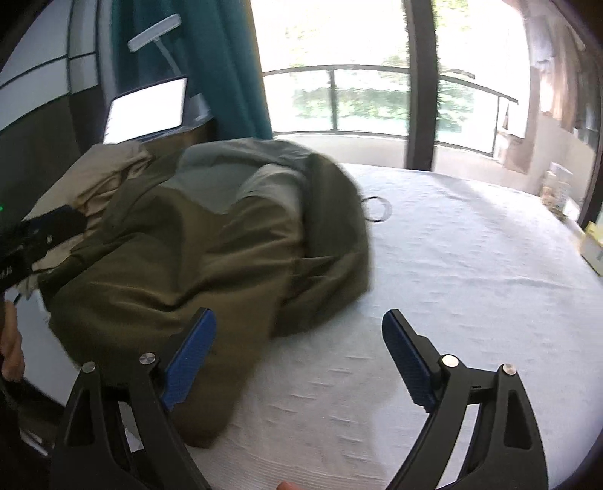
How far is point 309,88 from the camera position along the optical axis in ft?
5.04

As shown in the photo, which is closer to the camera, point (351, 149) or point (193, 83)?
point (193, 83)

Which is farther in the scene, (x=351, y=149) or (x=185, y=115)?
(x=351, y=149)

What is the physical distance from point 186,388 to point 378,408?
0.12 meters

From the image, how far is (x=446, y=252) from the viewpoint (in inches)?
8.96

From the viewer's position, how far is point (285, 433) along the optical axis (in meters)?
0.12

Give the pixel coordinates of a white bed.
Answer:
[452,264]

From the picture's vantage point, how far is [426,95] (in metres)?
0.38

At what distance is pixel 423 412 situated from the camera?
4.50 inches

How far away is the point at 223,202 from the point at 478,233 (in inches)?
12.94

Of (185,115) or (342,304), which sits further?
(185,115)

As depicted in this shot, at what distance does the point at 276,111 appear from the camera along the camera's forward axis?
173.0 centimetres

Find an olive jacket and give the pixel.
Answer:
[196, 264]

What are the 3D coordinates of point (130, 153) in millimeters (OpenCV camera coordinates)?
(-330, -190, 340)

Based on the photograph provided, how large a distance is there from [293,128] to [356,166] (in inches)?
63.48

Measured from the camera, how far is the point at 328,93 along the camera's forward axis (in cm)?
152.9

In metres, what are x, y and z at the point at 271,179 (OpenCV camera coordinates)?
(-0.026, -0.068, 0.216)

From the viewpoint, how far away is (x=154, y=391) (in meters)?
0.05

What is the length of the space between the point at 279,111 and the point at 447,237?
1.92 meters
